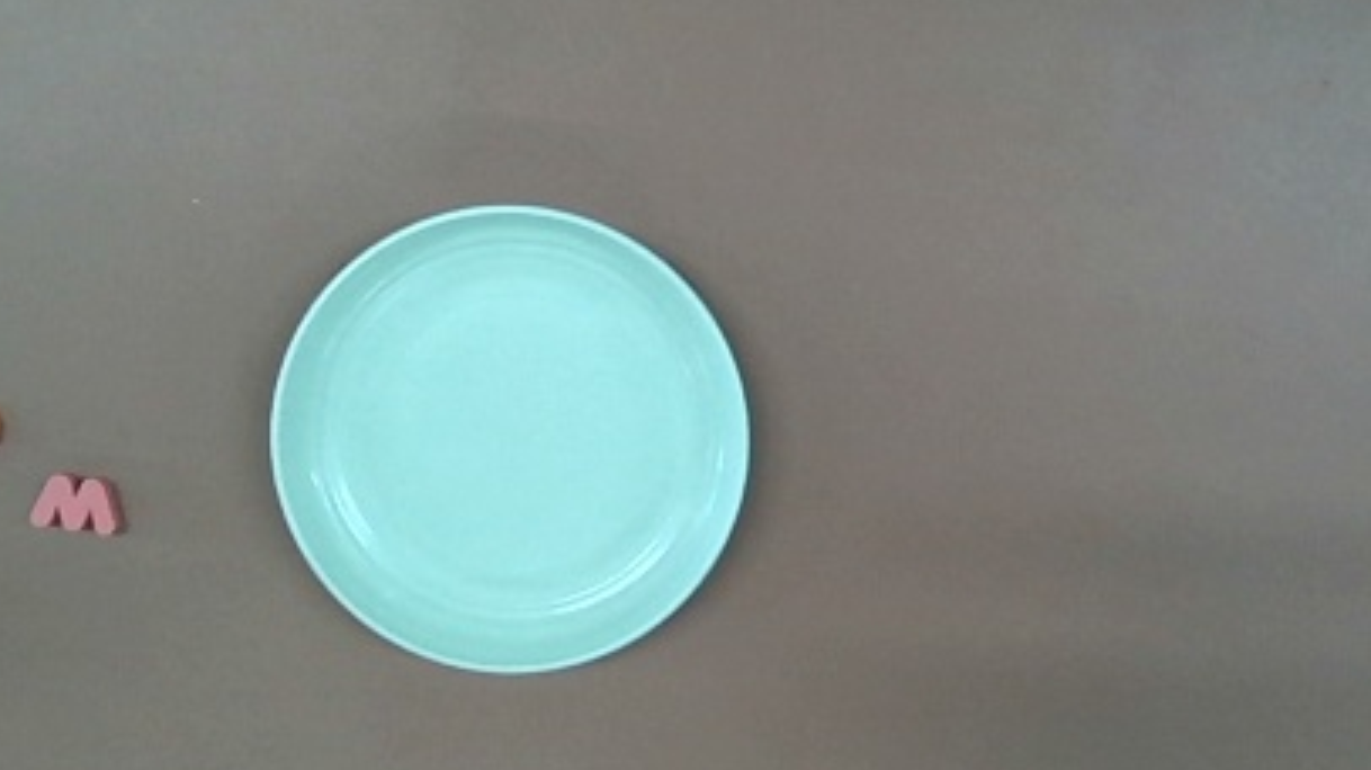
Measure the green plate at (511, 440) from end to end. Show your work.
True size ≈ 20.1 cm
Endpoints: (271, 440), (751, 440)
Size in the image = 751 - 271 = 480 px
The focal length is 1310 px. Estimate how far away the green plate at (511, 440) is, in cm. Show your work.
Distance from the camera = focal length × true size / size in the image = 1310 × 20.1 / 480 = 54.9 cm
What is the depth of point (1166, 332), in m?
0.580
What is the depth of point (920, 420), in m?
0.580
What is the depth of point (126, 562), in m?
0.573
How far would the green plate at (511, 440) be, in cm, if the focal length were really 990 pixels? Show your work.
Distance from the camera = focal length × true size / size in the image = 990 × 20.1 / 480 = 41.5 cm
